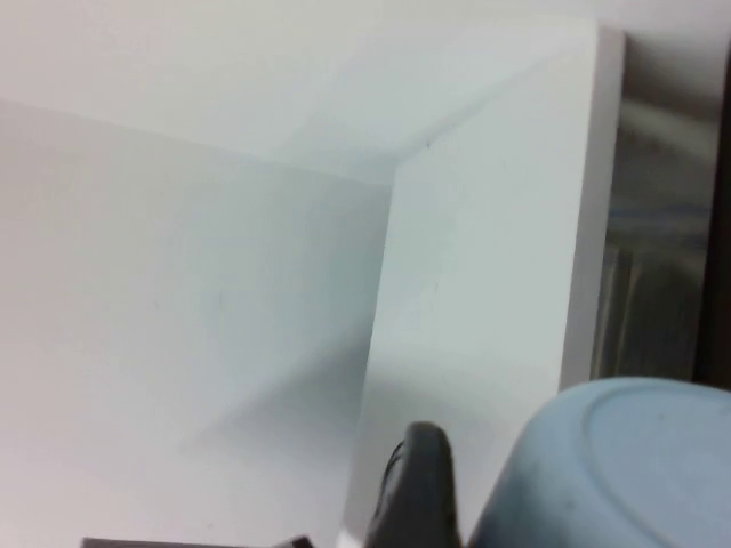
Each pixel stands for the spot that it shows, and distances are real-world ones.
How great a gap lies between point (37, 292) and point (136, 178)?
226mm

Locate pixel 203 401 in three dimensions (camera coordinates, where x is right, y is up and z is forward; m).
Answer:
(-0.250, -0.196, 1.136)

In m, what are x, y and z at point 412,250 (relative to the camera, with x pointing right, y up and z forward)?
(0.093, 0.053, 1.133)

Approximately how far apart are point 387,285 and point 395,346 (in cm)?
12.6

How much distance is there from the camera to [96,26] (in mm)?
757

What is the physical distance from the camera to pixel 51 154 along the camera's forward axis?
1.038 meters

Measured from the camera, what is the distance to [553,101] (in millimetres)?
770

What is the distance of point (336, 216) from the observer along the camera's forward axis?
1.223m

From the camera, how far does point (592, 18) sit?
663 mm

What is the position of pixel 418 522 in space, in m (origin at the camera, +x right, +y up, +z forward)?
(0.007, -0.029, 0.083)

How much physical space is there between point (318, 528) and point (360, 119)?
0.707m

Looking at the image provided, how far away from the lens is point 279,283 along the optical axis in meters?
1.184

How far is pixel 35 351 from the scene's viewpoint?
1.031 metres

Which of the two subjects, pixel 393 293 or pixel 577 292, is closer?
pixel 577 292

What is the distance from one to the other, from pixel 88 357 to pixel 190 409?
0.586 feet

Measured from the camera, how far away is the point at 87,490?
105.8 centimetres

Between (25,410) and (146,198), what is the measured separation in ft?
1.193

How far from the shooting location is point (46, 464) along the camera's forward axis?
1034 millimetres

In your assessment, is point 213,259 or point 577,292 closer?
point 577,292

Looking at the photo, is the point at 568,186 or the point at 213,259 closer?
the point at 568,186

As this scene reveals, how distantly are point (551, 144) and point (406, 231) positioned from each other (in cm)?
42.9
